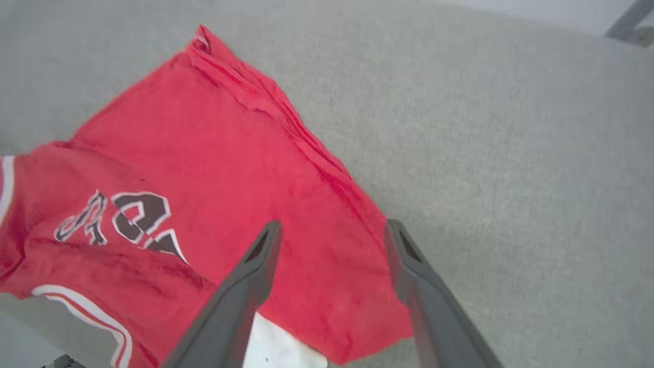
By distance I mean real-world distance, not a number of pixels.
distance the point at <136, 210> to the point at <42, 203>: 11.9 centimetres
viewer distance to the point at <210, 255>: 20.7 centimetres
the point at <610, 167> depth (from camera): 20.9 centimetres
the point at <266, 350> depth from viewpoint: 18.9 centimetres
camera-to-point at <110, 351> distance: 22.2 centimetres
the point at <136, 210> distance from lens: 21.8 centimetres
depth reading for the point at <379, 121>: 23.0 centimetres
